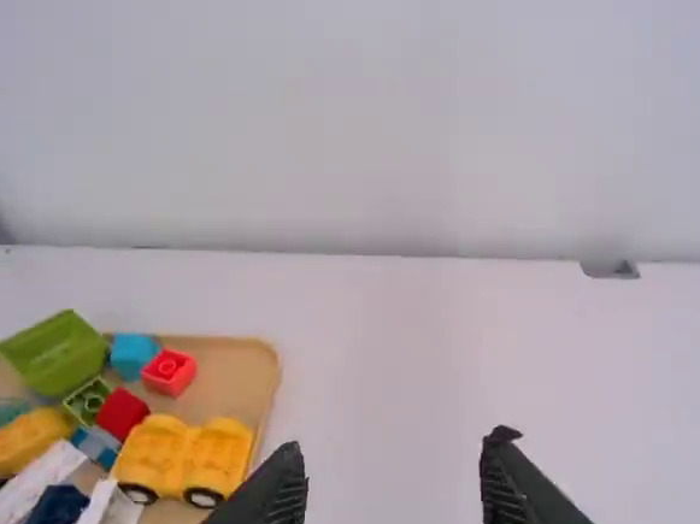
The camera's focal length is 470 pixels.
Centering the tool tip on the red brick calls for a sideways translation of 215mm left.
The approach depth from the fingertips to the red brick is about 221mm.
